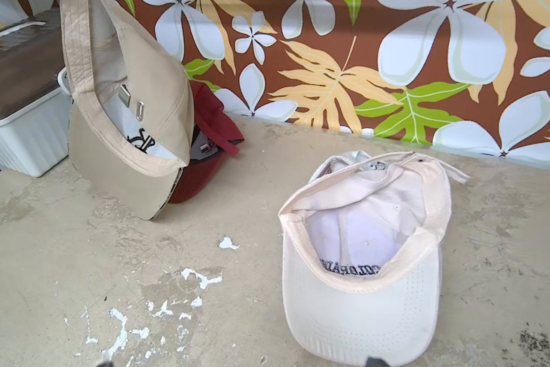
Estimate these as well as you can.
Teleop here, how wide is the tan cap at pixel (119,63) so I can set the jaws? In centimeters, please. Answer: Close to 14.9 centimeters.
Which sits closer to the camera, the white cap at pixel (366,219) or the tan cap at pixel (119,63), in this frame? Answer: The tan cap is nearer the lens.
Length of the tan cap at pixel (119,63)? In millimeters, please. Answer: Roughly 269 millimeters at its longest.
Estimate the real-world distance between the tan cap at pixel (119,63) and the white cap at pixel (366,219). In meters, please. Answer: They're about 0.390 meters apart.
